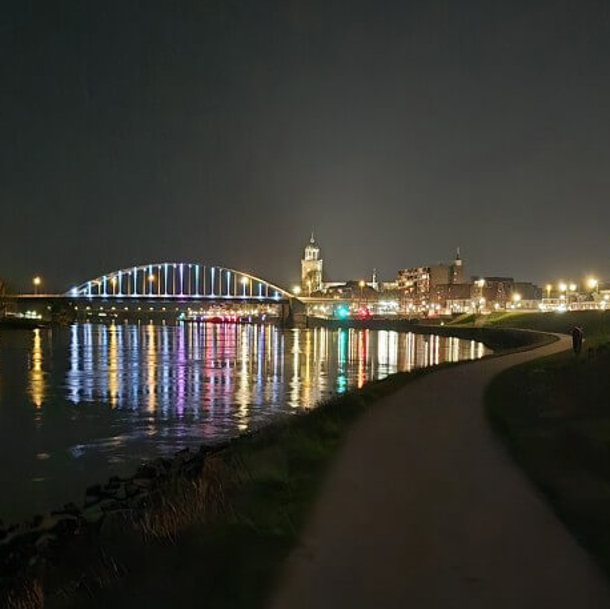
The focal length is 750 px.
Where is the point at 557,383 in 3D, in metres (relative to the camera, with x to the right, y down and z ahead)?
(6.31, 1.97, 18.97)

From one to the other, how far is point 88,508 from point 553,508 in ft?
26.8

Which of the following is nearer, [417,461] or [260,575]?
[260,575]

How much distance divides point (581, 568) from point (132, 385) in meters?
32.3

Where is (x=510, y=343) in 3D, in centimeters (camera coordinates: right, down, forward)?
(1824, 344, 6706)

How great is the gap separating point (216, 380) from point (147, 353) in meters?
27.6

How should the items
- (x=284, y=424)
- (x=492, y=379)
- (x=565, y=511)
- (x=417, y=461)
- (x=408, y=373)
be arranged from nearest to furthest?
(x=565, y=511), (x=417, y=461), (x=284, y=424), (x=492, y=379), (x=408, y=373)

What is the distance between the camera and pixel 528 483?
32.3ft

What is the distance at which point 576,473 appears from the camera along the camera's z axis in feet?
32.8

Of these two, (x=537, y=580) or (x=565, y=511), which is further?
(x=565, y=511)

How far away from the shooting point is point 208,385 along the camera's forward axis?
37.0m

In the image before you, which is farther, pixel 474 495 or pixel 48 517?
pixel 48 517

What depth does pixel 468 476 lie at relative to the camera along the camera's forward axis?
10.2 meters

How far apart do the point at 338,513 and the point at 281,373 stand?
35214mm

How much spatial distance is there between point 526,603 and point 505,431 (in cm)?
814

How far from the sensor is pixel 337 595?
20.0 feet

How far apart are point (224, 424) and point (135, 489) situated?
10.4 metres

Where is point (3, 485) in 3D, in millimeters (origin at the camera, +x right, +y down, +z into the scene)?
(-6471, 3890, 16044)

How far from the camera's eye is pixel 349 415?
56.1ft

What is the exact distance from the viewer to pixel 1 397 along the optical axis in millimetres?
32007

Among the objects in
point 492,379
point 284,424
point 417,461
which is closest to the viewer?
point 417,461

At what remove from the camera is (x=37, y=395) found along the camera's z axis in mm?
32816

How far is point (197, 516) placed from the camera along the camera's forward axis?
29.5 ft
